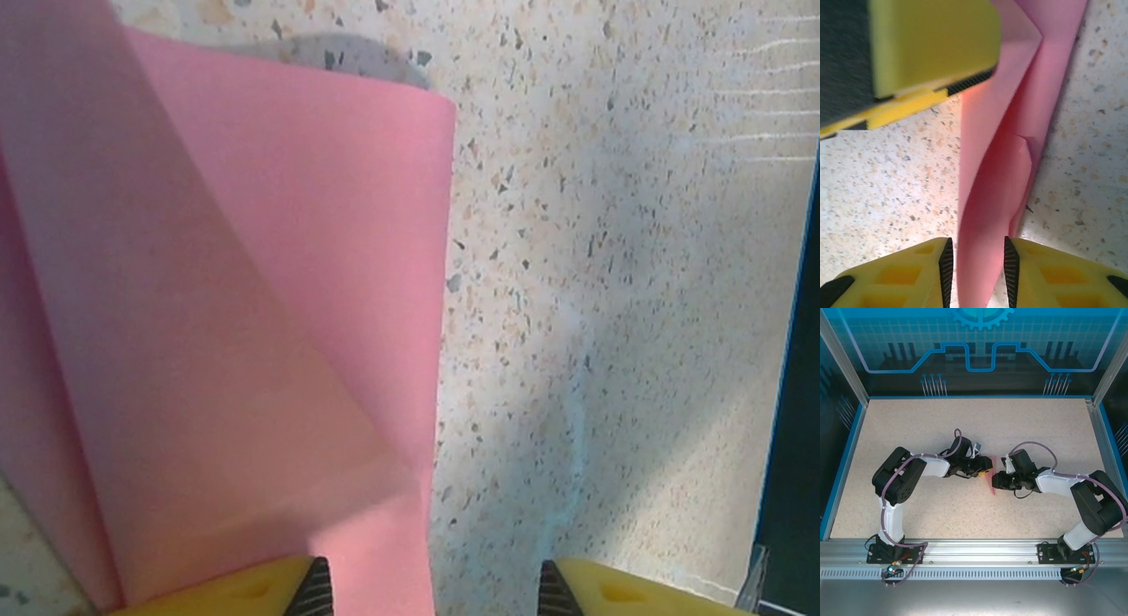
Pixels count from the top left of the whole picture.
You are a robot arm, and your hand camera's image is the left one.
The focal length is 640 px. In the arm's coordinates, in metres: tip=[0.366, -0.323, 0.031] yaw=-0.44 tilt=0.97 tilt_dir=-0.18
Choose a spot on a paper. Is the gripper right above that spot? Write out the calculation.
Paper: at (229, 371)
Going straight down, the gripper lands at: (347, 549)
Error right in the picture ≈ -0.019 m
Error up in the picture ≈ 0.035 m
Picture right, in the arm's axes = (cos(yaw), sin(yaw)) = (cos(-0.44), sin(-0.44)) = (0.905, -0.426)
Picture up, in the arm's axes = (-sin(yaw), cos(yaw)) = (0.426, 0.905)
Move = error right · picture right + error up · picture up = -0.019 · (0.905, -0.426) + 0.035 · (0.426, 0.905) = (-0.002, 0.040) m
Goal = tip + move = (0.366, -0.323) + (-0.002, 0.040) = (0.364, -0.283) m
Distance to move = √((-0.002)² + 0.040²) = 0.040 m
Lined up (within 0.02 m)? 0.040 ≥ 0.02, so no
